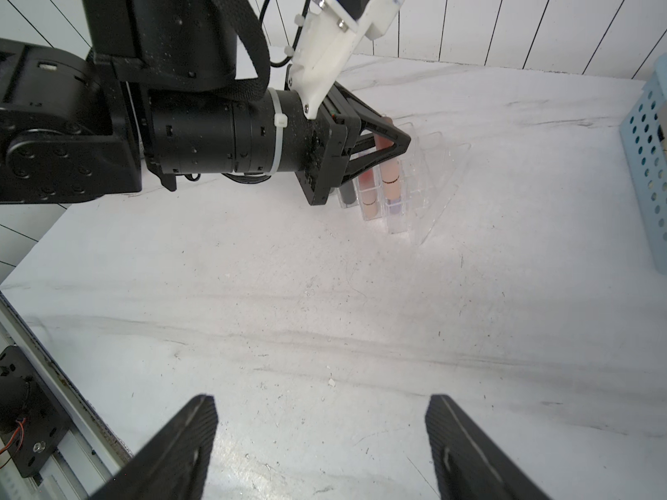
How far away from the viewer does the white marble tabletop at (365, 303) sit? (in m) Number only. 0.346
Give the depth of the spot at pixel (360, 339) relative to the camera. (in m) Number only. 0.328
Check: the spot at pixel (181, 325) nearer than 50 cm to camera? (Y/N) Y
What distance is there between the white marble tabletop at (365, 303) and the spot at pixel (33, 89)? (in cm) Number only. 31.6
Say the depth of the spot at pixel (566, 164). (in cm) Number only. 37.4
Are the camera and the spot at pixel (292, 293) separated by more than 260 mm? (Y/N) Y
